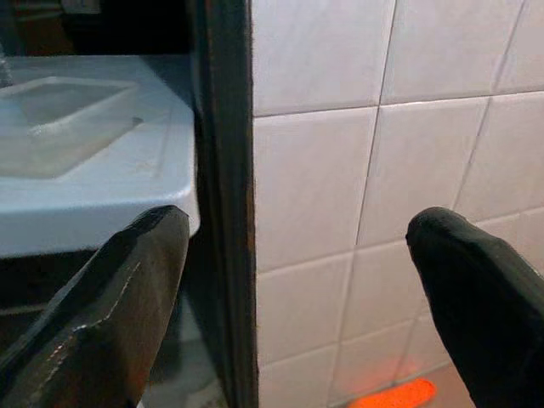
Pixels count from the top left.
Prompt: Pick the farther one: the spot at pixel (33, 204) or the spot at pixel (399, 181).
Response: The spot at pixel (399, 181)

Prompt: Any idea how far the spot at pixel (362, 389) is from the dark post at (223, 195)?
Response: Around 633 millimeters

Prompt: Can you measure the spot at pixel (310, 165) to the white tiled wall at (357, 170)?
Response: Around 71 millimeters

Prompt: What distance is there between the spot at pixel (199, 133) and the spot at pixel (399, 181)?
Response: Around 290 millimeters

Prompt: what is distance of the white tiled wall at (357, 170) to the camera
Response: Around 466 millimeters

Prompt: Kindly provide the distance between the spot at pixel (355, 210) and the spot at pixel (33, 204).
Response: Around 385 millimeters

Prompt: Give the depth of the dark post at (223, 195) relative to the camera.
Response: Around 424 millimeters

